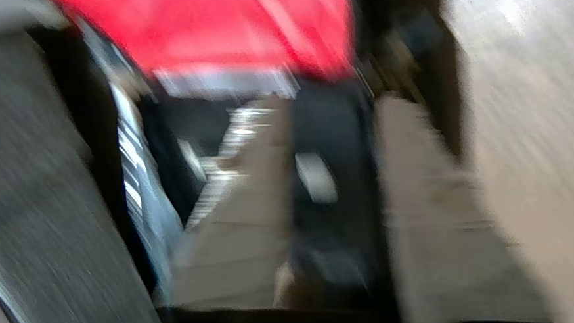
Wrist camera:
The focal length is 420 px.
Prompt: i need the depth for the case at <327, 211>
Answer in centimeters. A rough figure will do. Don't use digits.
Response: Forty-two centimetres

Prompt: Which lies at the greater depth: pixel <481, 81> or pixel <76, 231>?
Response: Pixel <76, 231>

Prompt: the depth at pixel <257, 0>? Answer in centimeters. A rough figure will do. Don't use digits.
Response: Thirty-six centimetres

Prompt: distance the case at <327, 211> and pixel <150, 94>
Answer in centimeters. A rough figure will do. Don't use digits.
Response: Twenty-five centimetres

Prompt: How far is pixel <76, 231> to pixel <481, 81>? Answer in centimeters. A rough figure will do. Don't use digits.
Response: Seventy-two centimetres

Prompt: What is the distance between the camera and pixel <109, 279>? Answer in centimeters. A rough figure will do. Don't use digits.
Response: Eighty-five centimetres

